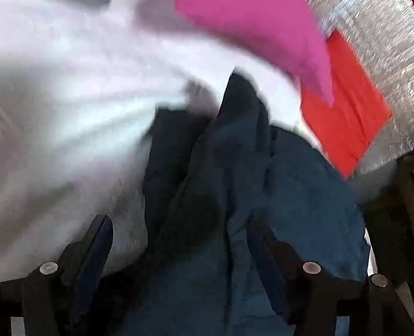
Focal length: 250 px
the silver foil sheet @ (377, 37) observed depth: 0.644m
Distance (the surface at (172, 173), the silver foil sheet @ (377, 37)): 0.912m
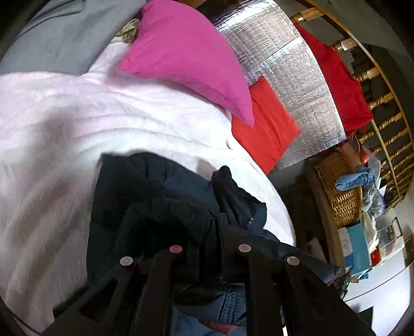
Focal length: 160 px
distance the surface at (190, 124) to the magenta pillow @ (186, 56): 0.158m
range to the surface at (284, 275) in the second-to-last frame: 0.079m
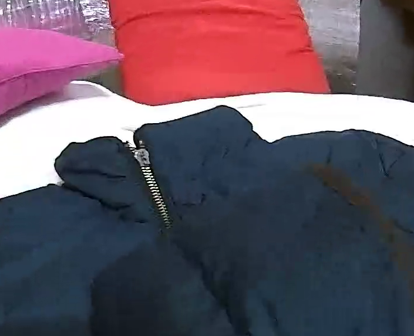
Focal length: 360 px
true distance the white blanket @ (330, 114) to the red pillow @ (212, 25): 0.296m
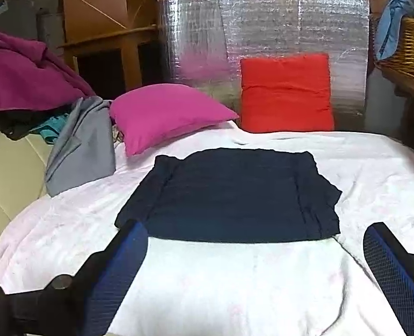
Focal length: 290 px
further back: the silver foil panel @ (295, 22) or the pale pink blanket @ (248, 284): the silver foil panel
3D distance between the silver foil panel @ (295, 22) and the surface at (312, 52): 0.161m
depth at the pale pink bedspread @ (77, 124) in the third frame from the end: 0.150m
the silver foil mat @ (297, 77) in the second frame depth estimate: 0.607m
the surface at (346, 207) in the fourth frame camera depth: 0.634m
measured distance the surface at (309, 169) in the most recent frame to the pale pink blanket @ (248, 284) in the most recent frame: 0.351m
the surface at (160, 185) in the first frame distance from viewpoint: 0.182m
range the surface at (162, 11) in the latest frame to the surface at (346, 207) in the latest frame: 1.179m
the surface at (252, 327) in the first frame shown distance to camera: 0.139m
